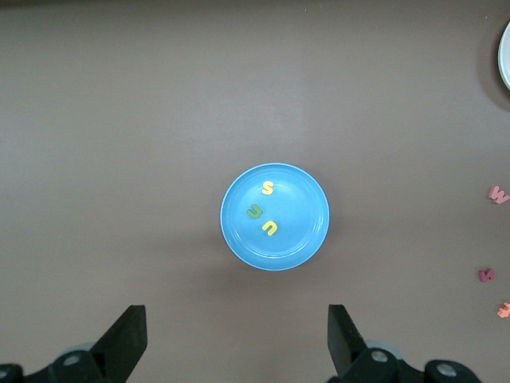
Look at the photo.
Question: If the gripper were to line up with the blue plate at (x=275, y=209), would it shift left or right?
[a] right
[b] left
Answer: a

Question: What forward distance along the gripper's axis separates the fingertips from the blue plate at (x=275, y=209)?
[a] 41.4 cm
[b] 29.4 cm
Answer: a

